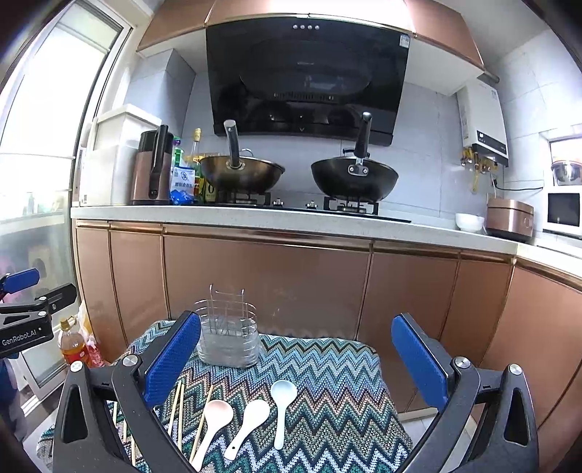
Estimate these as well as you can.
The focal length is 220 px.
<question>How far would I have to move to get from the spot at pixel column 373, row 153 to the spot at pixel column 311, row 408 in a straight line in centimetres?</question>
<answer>About 110.1 centimeters</answer>
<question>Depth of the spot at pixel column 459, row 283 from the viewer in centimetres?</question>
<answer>About 54.1 centimeters</answer>
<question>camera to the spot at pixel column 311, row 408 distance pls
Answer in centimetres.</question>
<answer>About 33.4 centimeters</answer>
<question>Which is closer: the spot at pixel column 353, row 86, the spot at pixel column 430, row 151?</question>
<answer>The spot at pixel column 353, row 86</answer>
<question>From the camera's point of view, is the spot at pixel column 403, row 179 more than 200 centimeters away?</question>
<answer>No</answer>
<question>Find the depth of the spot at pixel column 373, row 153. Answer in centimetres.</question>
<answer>About 102.4 centimeters</answer>
